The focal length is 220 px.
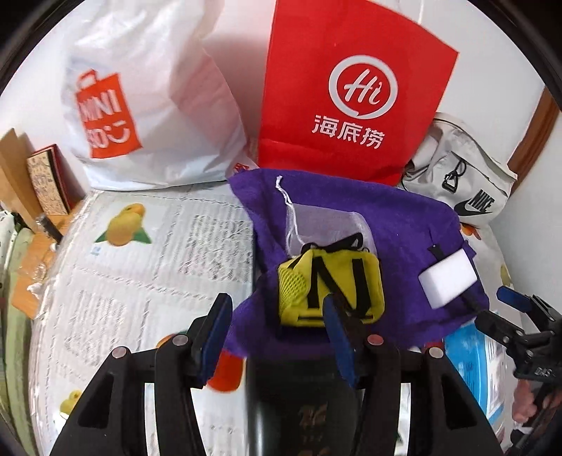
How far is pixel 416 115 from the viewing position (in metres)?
0.202

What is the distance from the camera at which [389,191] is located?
27.7 cm

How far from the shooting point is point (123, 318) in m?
0.164

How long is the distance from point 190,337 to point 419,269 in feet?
0.926

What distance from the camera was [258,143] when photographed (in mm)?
280

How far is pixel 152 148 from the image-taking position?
178 mm

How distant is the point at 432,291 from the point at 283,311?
18.8 cm

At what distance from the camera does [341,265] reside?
8.06 inches

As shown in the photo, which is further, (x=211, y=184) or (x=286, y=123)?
(x=211, y=184)

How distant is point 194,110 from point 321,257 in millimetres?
190

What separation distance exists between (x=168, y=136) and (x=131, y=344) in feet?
0.668

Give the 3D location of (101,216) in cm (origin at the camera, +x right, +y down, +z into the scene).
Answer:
(-23.9, -3.7, 22.0)

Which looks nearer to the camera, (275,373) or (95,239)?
(275,373)

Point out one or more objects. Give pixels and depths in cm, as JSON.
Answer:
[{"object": "sheer white drawstring bag", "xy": [327, 221], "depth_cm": 25.4}, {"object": "purple cloth", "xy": [404, 225], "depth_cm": 28.5}, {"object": "white sponge block", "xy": [448, 281], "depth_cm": 20.1}, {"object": "red paper bag", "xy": [351, 88], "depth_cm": 19.0}, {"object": "fruit-print table cover", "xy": [141, 274], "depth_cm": 19.3}, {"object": "white Miniso plastic bag", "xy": [148, 98], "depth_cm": 12.8}]

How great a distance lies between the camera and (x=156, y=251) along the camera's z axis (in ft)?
0.687

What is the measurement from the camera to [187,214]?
0.242 m

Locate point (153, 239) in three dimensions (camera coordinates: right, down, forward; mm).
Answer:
(-140, -5, 216)

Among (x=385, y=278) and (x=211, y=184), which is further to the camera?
(x=211, y=184)
